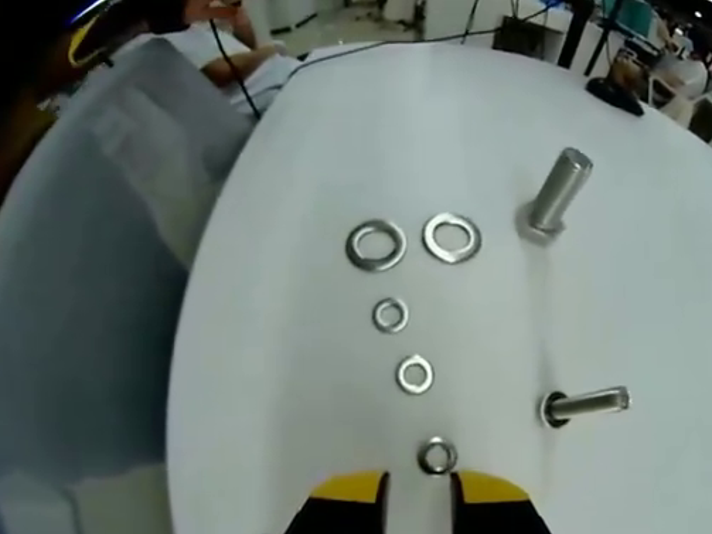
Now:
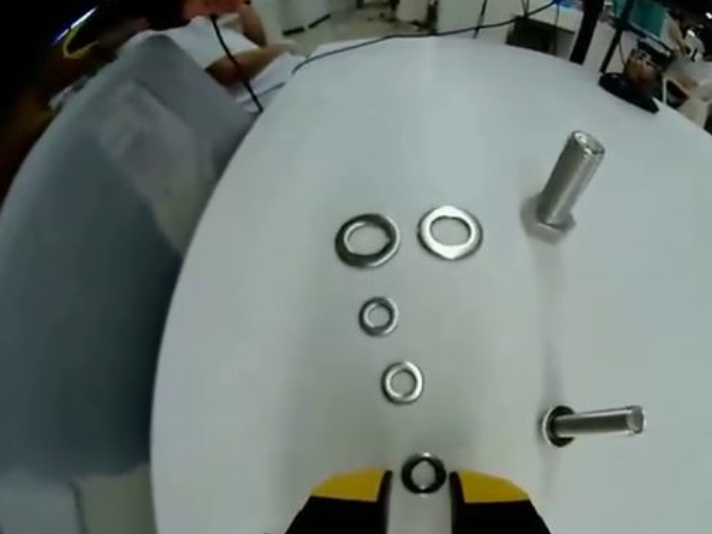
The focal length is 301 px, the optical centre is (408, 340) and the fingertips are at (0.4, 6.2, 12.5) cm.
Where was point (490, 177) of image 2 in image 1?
[485, 185]
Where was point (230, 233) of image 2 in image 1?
[238, 237]
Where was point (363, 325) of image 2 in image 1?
[375, 323]
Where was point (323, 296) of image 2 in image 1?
[334, 299]
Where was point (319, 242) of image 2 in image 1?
[328, 248]
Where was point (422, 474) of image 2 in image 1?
[436, 457]
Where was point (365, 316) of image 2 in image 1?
[378, 315]
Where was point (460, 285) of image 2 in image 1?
[462, 286]
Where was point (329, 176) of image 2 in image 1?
[333, 183]
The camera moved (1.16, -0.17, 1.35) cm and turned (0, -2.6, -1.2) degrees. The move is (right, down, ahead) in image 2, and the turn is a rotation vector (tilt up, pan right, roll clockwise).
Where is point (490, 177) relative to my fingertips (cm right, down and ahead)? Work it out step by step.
In image 1: (485, 185)
Lens distortion: large, but it mostly cancels out here
With the camera's turn undone = (485, 185) rotated by (0, 2.6, 1.2) degrees = (503, 185)
Shift in x = 503 - 490 = 13 px
Pixels from centre = 503 - 408 = 95 px
Depth = (focal length * move right - pixels from centre * move ahead) / shift = (301 * 1.16 - 95 * 1.35) / 13 = (349.16 - 128.25) / 13 = 220.91 / 13 = 17.0 cm
Right of the camera ~ 5.3 cm
Down from the camera ~ -10.6 cm
Offset = (right, down, depth) - fingertips = (5.3, -10.6, 17.0) - (0.4, 6.2, 12.5) = (4.9, -16.8, 4.5) cm
Would closing now pinch that exact spot? no
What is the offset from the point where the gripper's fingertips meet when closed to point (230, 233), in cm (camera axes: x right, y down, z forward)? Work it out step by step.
In image 1: (238, 237)
Lens distortion: too large to triangulate
Estimated depth ~ 15.9 cm
Right of the camera ~ -11.5 cm
Down from the camera ~ -6.9 cm
Offset = (right, down, depth) - fingertips = (-11.5, -6.9, 15.9) - (0.4, 6.2, 12.5) = (-11.9, -13.1, 3.4) cm
Would closing now pinch that exact spot? no
